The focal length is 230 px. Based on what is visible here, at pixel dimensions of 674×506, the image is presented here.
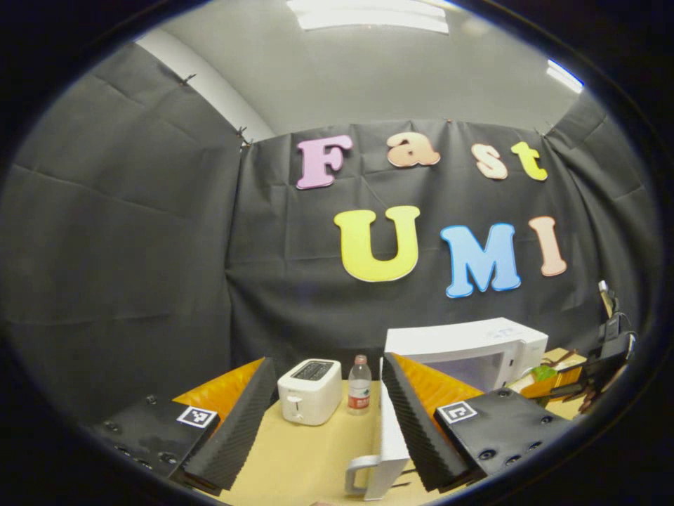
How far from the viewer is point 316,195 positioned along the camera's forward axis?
100.7 cm

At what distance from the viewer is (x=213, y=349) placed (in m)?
0.737

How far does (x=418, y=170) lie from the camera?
958mm

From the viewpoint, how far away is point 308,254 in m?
0.920

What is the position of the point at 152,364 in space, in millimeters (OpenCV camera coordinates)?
(-592, 410, 453)

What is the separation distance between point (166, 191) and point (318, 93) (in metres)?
2.296

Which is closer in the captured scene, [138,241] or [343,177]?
[138,241]

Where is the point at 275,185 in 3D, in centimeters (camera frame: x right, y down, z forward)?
(-30.9, -39.4, 106.6)

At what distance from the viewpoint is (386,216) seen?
3.012 ft

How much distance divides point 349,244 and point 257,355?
69.7cm

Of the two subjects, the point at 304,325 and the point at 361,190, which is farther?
the point at 361,190

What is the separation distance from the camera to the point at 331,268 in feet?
2.916

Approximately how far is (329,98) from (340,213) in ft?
7.087

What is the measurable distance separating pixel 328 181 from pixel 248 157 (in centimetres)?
55.8

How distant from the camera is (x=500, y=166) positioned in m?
0.880

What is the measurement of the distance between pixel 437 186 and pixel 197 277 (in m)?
1.115

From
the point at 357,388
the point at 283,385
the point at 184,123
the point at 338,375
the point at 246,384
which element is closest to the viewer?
the point at 246,384

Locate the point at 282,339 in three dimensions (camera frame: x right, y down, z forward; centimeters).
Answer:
(-22.7, 41.4, 86.8)

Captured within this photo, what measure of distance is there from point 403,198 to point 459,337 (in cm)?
67.8

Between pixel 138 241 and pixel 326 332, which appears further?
pixel 326 332

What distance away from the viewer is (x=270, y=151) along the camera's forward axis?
1.157 meters

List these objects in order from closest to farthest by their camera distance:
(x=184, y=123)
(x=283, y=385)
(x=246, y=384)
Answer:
(x=246, y=384) → (x=283, y=385) → (x=184, y=123)

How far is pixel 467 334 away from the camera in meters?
0.521
